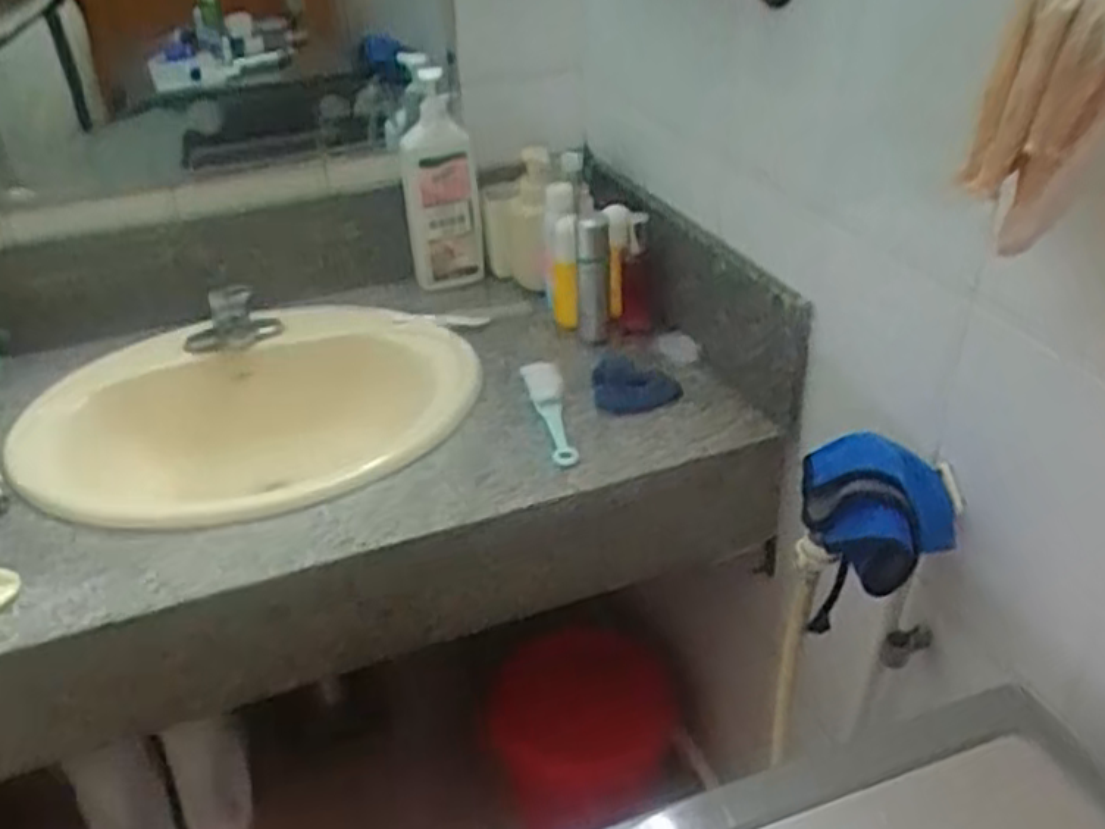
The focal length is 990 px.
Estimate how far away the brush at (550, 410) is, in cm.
114.9
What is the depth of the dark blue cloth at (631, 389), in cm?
118.2
